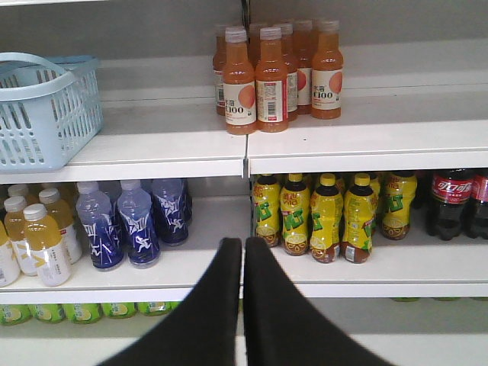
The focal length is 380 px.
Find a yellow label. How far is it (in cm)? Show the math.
Pixel: (264, 194)
Edge pixels: (255, 214), (279, 214)
Span in pixels = 279 - 255 = 24 px
Physical span ~ 5.5 cm
Depth = focal length * physical span / span in pixels = 380 * 5.5 / 24 = 87.1 cm
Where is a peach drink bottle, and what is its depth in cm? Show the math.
Pixel: (239, 91)
Edge pixels: (236, 28), (241, 134)
Span in pixels = sqrt((241 - 236)**2 + (134 - 28)**2) = 106 px
Physical span ~ 20.1 cm
Depth = focal length * physical span / span in pixels = 380 * 20.1 / 106 = 72.1 cm
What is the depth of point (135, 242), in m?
0.838
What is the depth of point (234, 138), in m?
0.750
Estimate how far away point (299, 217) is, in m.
0.825
